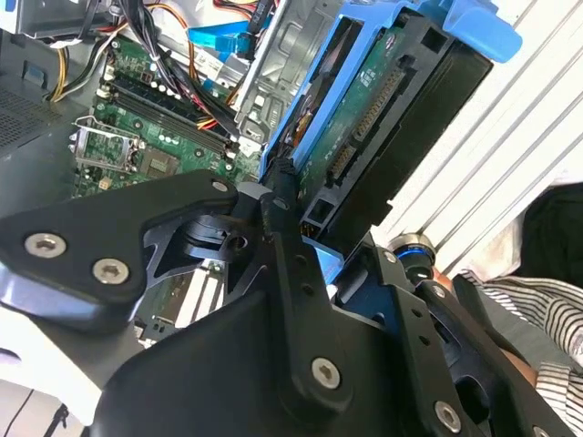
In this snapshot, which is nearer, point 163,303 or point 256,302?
point 256,302

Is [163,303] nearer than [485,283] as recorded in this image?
Yes

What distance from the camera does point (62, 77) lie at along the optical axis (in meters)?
0.367

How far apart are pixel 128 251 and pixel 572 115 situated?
51.2 centimetres

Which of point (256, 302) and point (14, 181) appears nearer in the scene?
point (256, 302)

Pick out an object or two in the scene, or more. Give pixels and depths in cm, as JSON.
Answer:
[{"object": "disk", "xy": [382, 117], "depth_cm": 10.6}]

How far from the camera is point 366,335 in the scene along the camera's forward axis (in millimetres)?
86

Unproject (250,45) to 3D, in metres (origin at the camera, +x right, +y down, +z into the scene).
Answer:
(-0.022, -0.098, 0.207)

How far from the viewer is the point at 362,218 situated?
0.120 meters

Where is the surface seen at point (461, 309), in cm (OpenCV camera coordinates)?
(5.4, 2.9, 11.3)

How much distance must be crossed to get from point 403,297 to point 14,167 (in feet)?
1.177

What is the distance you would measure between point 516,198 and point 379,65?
0.456 metres

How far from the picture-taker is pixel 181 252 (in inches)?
4.10

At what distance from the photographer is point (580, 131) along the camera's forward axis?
42.4 centimetres

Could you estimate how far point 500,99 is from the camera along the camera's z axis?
1.342 feet

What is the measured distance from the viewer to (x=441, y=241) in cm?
51.4

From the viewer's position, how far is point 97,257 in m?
0.067

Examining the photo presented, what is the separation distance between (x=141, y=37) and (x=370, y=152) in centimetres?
28.3
